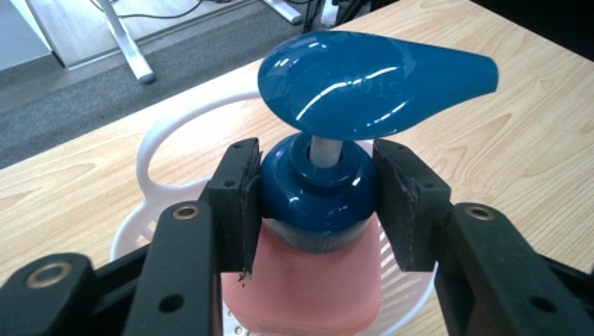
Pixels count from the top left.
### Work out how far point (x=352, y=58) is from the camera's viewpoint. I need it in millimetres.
60 millimetres

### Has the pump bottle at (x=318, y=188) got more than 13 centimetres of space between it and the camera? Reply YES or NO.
NO

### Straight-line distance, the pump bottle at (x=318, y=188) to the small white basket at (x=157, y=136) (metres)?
0.069 metres

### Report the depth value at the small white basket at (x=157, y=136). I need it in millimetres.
113 millimetres

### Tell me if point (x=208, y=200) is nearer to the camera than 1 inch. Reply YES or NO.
NO

